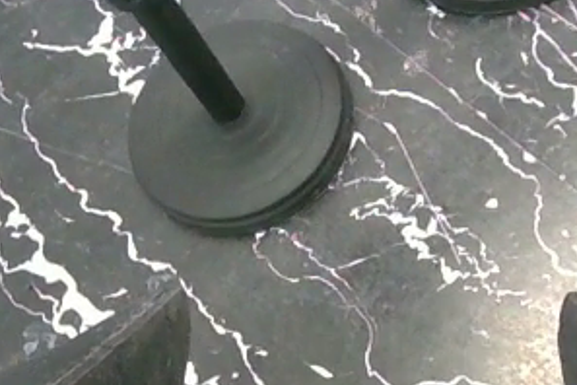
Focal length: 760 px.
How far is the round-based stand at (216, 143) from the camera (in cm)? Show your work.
Real size ≈ 10.7 cm
Opposite edges: (143, 188), (339, 68)
Apparent size = √((339 − 143)² + (188 − 68)²) = 230 px
Distance = focal length × real size / apparent size = 760 × 10.7 / 230 = 35.4 cm
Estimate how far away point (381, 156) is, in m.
0.351
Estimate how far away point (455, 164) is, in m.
0.343
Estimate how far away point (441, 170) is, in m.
0.343
